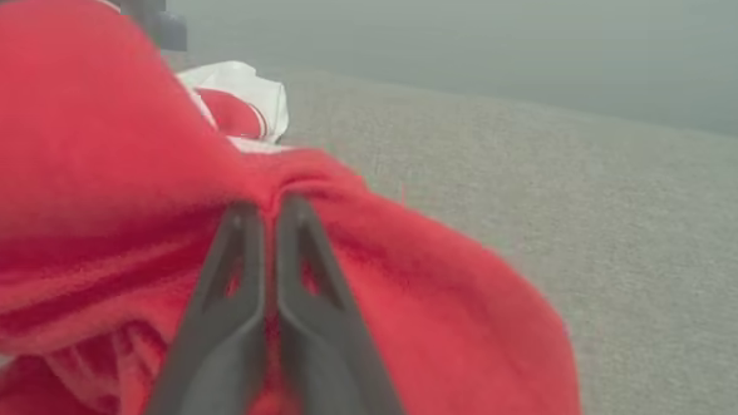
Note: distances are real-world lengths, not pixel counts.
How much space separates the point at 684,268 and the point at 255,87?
0.219 metres

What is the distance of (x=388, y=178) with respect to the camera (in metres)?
0.305

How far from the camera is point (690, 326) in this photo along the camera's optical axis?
0.257 m

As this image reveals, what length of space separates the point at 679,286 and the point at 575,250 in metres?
0.042

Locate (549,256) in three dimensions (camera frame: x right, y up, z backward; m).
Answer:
(0.075, -0.020, -0.276)

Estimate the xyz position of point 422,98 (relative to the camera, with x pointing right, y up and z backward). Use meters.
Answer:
(0.031, 0.066, -0.378)

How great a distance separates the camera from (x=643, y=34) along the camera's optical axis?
2.104 ft

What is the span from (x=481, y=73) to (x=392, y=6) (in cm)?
12.3

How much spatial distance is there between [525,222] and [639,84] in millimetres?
459

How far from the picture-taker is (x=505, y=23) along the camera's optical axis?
0.650m

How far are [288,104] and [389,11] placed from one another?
0.347m

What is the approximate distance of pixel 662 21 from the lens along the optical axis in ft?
2.068

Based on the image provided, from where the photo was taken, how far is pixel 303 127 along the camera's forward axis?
1.091 ft

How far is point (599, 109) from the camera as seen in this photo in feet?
2.293

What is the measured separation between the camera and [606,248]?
28.5 centimetres

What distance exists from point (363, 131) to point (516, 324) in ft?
0.724

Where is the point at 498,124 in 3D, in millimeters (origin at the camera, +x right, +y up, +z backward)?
(72, 47, -362)

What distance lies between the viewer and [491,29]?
25.86 inches
